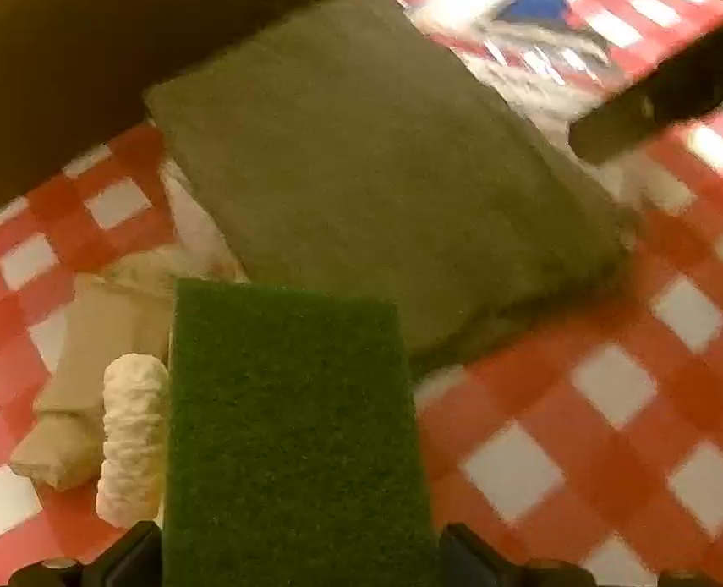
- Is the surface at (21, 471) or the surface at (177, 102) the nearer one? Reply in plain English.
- Of the surface at (21, 471) and the surface at (177, 102), the camera is closer to the surface at (21, 471).
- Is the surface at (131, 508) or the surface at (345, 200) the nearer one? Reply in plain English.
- Of the surface at (131, 508) and the surface at (345, 200), the camera is closer to the surface at (131, 508).
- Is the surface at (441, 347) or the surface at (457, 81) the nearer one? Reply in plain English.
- Of the surface at (441, 347) and the surface at (457, 81), the camera is closer to the surface at (441, 347).
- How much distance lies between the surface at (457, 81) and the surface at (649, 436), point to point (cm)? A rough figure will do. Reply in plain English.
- The distance separating the surface at (457, 81) and the surface at (649, 436) is roughly 17 cm.
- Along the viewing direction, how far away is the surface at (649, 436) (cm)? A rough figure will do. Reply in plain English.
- The surface at (649, 436) appears at a camera distance of 21 cm.
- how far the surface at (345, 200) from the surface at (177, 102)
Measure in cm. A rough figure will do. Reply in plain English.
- The real-world distance between the surface at (345, 200) and the surface at (177, 102) is approximately 10 cm.
